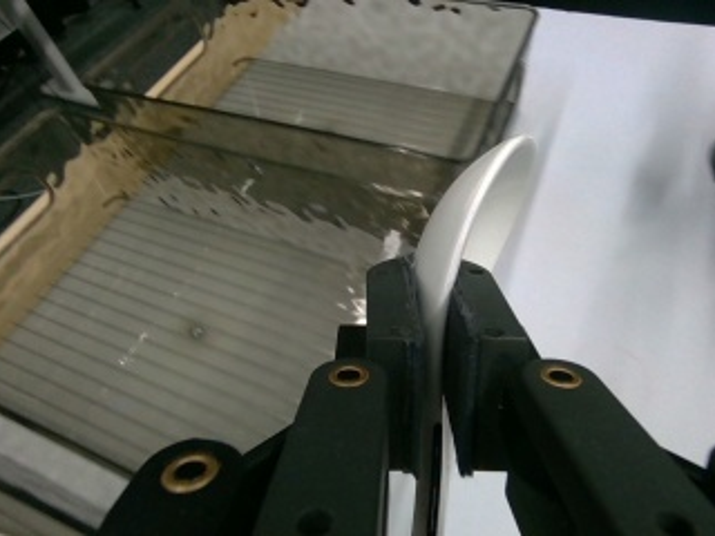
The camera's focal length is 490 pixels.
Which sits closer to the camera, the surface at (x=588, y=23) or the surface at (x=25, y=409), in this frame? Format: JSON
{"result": "surface at (x=25, y=409)"}
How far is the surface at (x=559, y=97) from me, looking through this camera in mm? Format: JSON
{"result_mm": 361}
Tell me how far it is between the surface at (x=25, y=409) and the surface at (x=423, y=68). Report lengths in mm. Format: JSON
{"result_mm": 345}
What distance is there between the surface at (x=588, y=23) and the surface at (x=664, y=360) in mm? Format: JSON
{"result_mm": 313}
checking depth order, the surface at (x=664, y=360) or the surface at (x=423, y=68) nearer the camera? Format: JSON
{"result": "surface at (x=664, y=360)"}
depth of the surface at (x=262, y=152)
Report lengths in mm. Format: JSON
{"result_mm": 285}
